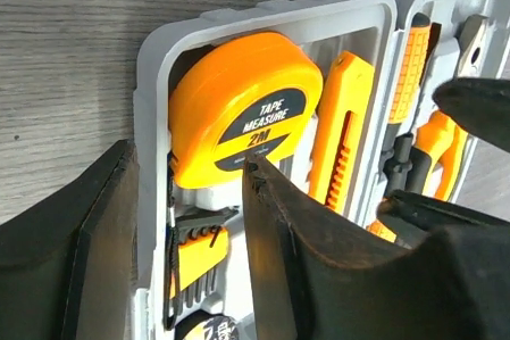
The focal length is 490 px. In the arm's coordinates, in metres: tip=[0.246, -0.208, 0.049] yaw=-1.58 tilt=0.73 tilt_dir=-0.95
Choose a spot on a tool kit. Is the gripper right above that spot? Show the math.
Tool kit: at (293, 82)
Where the gripper would land: (159, 138)
Error right in the image ≈ 0.044 m
Error up in the image ≈ 0.014 m
Image right, in the arm's axes = (cos(yaw), sin(yaw)) = (cos(-1.58), sin(-1.58)) = (-0.009, -1.000)
Image up, in the arm's axes = (-sin(yaw), cos(yaw)) = (1.000, -0.009)
Move = error right × image right + error up × image up = 0.044 × (-0.009, -1.000) + 0.014 × (1.000, -0.009) = (0.014, -0.044) m
Target = tip + move = (0.246, -0.208) + (0.014, -0.044) = (0.260, -0.252) m
Length of the move = √(0.014² + (-0.044)²) = 0.046 m
Lined up (within 0.02 m)? 0.046 ≥ 0.02, so no
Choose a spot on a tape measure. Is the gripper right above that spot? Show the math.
Tape measure: at (243, 100)
Where the gripper would land: (159, 138)
Error right in the image ≈ 0.022 m
Error up in the image ≈ 0.014 m
Image right, in the arm's axes = (cos(yaw), sin(yaw)) = (cos(-1.58), sin(-1.58)) = (-0.009, -1.000)
Image up, in the arm's axes = (-sin(yaw), cos(yaw)) = (1.000, -0.009)
Move = error right × image right + error up × image up = 0.022 × (-0.009, -1.000) + 0.014 × (1.000, -0.009) = (0.014, -0.022) m
Target = tip + move = (0.246, -0.208) + (0.014, -0.022) = (0.260, -0.230) m
Length of the move = √(0.014² + (-0.022)²) = 0.026 m
Lined up (within 0.02 m)? 0.026 ≥ 0.02, so no
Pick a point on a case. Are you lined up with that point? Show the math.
Case: at (334, 23)
Where the gripper would land: (159, 138)
Error right in the image ≈ 0.082 m
Error up in the image ≈ 0.025 m
Image right, in the arm's axes = (cos(yaw), sin(yaw)) = (cos(-1.58), sin(-1.58)) = (-0.009, -1.000)
Image up, in the arm's axes = (-sin(yaw), cos(yaw)) = (1.000, -0.009)
Move = error right × image right + error up × image up = 0.082 × (-0.009, -1.000) + 0.025 × (1.000, -0.009) = (0.024, -0.082) m
Target = tip + move = (0.246, -0.208) + (0.024, -0.082) = (0.270, -0.290) m
Length of the move = √(0.024² + (-0.082)²) = 0.085 m
Lined up (within 0.02 m)? 0.085 ≥ 0.02, so no
